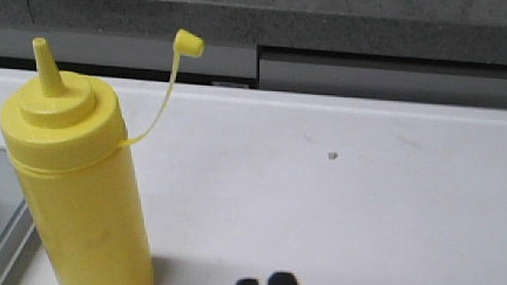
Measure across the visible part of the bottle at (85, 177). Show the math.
Actual span ~ 5.7 cm
Edges: (25, 195), (132, 164)
Apparent span = sqrt((132 - 25)**2 + (195 - 164)**2) = 111 px
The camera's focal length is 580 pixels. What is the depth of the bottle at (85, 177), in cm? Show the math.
Distance = focal length * actual span / apparent span = 580 * 5.7 / 111 = 29.8 cm
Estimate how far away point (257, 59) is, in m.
0.586
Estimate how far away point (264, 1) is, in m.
0.532
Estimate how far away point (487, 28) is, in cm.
50.6
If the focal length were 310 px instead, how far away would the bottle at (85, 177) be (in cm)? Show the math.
Distance = focal length * actual span / apparent span = 310 * 5.7 / 111 = 15.9 cm
